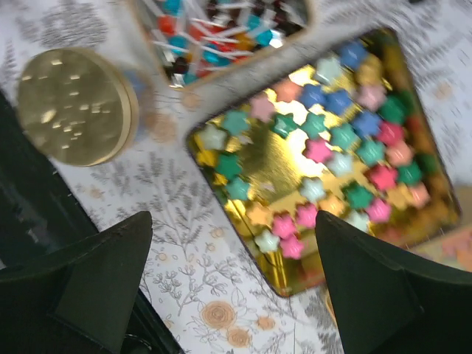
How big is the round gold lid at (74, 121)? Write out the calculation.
Physical size ≈ 8.0 cm
Opposite edges: (74, 49), (74, 164)
Size in pixels = 164 - 49 = 115 px
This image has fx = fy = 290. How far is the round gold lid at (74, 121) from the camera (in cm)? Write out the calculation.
Depth = focal length * physical size / size in pixels = 290 * 8.0 / 115 = 20.2 cm
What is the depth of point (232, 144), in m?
0.265
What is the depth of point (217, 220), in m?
0.301
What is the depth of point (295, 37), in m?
0.237
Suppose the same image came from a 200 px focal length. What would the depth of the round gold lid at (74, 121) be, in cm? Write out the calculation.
Depth = focal length * physical size / size in pixels = 200 * 8.0 / 115 = 13.9 cm
